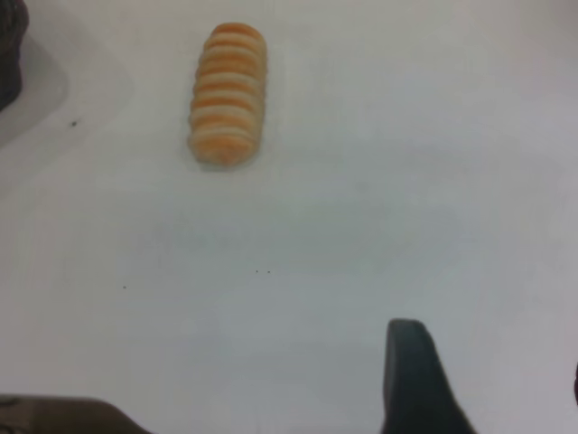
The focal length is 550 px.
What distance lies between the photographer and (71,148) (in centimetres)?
49.6

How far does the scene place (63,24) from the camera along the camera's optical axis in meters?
0.560

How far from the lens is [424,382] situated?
9.6 cm

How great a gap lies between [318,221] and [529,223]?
0.176 meters

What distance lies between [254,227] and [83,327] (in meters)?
0.154

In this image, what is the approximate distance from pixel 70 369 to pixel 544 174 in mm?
418

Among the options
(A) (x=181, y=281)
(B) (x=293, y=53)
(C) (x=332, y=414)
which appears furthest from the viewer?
(B) (x=293, y=53)

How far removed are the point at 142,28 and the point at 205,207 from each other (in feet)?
0.711

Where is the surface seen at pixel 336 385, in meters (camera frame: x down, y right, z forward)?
(0.120, 0.038, 0.405)

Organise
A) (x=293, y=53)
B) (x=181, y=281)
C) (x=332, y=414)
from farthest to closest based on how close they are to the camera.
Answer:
(x=293, y=53), (x=181, y=281), (x=332, y=414)

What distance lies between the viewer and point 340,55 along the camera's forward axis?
0.543 metres

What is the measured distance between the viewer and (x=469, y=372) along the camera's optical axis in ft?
1.342

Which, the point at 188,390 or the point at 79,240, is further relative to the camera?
the point at 79,240

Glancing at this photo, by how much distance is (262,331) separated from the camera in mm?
423

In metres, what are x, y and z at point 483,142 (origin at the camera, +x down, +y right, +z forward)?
(-0.071, 0.179, 0.497)

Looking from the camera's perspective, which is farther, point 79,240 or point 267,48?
point 267,48

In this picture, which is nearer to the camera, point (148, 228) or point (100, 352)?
point (100, 352)

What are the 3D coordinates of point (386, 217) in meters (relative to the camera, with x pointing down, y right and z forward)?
(-0.004, 0.086, 0.465)

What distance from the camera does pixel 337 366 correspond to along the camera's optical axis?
41.1cm

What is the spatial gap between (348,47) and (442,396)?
0.498 metres

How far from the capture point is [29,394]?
402 millimetres

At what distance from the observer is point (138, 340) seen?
42.0cm

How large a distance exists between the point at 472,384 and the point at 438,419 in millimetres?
351
